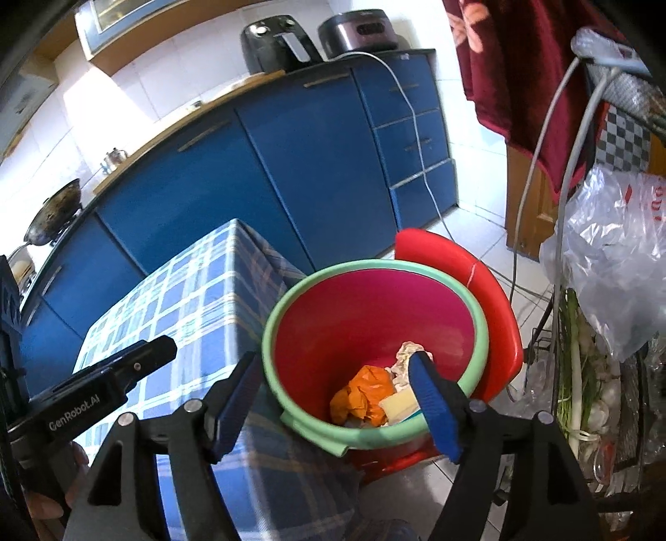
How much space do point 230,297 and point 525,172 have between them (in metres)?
0.894

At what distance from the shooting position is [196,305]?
304mm

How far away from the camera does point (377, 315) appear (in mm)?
398

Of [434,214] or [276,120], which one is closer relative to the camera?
[276,120]

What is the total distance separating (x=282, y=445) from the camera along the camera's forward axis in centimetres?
19.9

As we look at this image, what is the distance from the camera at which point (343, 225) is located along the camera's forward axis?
2.875ft

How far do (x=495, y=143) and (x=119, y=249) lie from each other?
1315mm

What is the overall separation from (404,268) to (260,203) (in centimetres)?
51.8

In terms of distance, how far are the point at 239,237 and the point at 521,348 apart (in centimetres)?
44.0

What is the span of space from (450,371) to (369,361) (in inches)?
6.17

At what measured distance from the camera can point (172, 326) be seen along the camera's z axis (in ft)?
0.967

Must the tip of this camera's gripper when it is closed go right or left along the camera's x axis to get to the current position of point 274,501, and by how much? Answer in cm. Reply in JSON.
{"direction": "left", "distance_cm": 4.5}

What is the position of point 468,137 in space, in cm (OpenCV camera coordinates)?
(54.8, -61.7, 80.3)

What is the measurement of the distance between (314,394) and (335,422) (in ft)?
0.255

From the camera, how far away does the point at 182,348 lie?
0.847 feet

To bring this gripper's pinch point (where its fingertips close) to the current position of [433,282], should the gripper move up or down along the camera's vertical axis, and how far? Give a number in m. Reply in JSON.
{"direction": "up", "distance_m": 0.044}

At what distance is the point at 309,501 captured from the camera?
165 millimetres

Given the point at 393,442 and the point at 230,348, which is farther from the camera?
the point at 230,348

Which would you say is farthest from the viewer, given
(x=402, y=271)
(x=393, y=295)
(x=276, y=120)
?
(x=276, y=120)

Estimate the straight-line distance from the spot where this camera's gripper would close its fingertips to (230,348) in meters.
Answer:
0.148

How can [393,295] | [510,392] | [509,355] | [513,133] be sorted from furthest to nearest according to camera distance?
[510,392] > [513,133] > [393,295] > [509,355]

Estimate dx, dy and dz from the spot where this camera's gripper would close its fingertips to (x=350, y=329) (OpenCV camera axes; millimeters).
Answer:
(25, 29, 275)

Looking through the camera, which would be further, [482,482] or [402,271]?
[402,271]

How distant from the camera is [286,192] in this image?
712 millimetres

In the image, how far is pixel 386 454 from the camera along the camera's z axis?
1.092ft

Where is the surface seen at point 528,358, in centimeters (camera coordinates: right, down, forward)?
(53.4, 19.1, 53.1)

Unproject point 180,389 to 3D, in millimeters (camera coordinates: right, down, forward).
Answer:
(-160, 105, 216)
